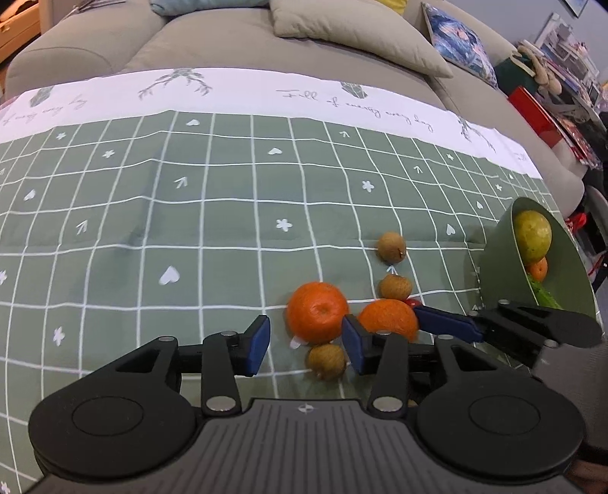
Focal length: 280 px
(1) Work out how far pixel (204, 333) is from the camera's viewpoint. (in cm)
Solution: Looks like 18.4 centimeters.
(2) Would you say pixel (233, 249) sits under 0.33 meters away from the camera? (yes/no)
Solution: yes
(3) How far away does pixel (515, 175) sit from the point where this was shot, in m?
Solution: 0.458 meters from the camera.
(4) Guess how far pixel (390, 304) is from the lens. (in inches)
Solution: The depth is 7.5 inches.
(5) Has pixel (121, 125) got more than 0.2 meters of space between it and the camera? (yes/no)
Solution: yes
